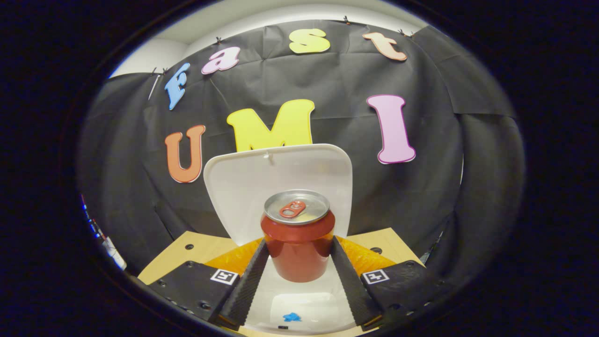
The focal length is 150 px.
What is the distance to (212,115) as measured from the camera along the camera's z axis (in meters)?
0.530

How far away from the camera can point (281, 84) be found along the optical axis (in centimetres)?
48.9

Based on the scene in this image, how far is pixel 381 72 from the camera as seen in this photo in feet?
1.367

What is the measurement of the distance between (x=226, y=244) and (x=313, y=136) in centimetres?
68.4

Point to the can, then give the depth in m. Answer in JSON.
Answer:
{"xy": [298, 247], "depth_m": 0.097}

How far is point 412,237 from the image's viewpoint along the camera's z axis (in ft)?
1.816

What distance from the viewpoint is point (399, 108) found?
1.407ft

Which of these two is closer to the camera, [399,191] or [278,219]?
[278,219]

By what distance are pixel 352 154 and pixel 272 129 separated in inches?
12.21

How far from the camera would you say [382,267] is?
70mm

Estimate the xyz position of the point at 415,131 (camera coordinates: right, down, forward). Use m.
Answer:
(0.457, -0.193, 0.442)

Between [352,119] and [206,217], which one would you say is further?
[206,217]

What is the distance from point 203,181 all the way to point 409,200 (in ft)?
3.076

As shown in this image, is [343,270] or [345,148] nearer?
[343,270]

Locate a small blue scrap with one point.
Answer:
(292, 316)

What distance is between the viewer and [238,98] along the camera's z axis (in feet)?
1.664

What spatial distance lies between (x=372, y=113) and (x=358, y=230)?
1.841 ft

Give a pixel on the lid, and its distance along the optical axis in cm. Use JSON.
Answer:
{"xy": [243, 187], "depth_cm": 18.4}

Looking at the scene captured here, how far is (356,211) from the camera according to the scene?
22.19 inches

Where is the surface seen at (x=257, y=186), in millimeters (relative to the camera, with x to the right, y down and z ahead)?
(-55, 18, 184)
